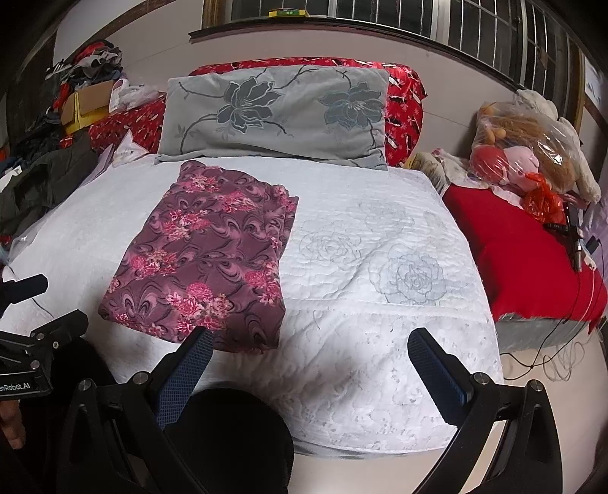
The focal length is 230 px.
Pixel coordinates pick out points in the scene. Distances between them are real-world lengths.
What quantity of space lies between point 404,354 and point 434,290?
3.89 inches

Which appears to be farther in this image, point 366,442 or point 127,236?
point 127,236

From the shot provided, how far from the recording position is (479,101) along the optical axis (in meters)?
0.61

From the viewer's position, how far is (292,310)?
0.782 ft

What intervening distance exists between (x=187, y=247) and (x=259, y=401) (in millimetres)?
187

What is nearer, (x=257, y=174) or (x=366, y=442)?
(x=366, y=442)

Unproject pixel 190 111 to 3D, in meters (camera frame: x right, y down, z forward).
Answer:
(-0.309, -0.391, 0.467)

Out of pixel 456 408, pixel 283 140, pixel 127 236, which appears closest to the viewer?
pixel 456 408

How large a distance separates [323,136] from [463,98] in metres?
0.72

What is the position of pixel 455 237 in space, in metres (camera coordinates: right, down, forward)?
(0.265, -0.040, 0.360)

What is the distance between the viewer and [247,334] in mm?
196

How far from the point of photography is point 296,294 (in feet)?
0.83

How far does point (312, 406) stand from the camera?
0.684 feet

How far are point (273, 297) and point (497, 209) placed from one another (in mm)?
643

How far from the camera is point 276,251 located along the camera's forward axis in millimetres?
254

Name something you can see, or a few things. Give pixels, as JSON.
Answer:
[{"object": "clear plastic bag", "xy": [531, 149]}]

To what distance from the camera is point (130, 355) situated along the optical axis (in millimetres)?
210

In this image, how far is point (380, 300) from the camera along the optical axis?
0.25 metres
